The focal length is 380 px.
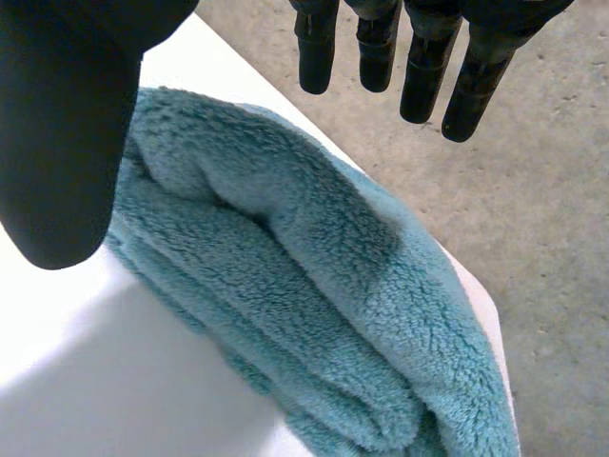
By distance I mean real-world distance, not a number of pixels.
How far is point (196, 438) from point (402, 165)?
0.470m

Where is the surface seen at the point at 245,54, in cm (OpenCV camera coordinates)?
(-8.6, -26.7, 58.3)

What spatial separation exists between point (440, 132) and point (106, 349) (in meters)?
0.482

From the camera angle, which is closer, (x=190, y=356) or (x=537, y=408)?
(x=190, y=356)

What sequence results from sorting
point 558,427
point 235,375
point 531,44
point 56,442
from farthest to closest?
point 558,427 > point 531,44 > point 235,375 > point 56,442

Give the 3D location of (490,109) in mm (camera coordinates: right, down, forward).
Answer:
(242, -149, 476)

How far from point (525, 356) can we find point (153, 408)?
1.865ft

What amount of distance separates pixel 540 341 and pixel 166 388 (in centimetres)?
55.7

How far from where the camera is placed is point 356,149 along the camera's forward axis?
55.7 centimetres

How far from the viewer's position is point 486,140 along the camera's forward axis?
0.486 meters

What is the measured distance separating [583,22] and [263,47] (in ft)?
1.337

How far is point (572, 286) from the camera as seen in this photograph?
492 mm

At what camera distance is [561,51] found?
1.417 ft

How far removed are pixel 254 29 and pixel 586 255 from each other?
560 millimetres

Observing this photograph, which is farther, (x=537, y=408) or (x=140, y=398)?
(x=537, y=408)

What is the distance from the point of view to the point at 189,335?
16.5cm

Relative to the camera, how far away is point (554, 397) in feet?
1.768

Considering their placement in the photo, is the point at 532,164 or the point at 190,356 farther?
the point at 532,164

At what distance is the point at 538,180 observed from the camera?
1.561 feet

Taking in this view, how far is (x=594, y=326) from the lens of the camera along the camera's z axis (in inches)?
19.44

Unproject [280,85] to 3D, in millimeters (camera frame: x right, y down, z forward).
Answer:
(-32, -215, 575)

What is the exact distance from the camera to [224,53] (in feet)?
1.744

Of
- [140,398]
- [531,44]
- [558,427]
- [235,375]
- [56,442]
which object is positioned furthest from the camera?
[558,427]
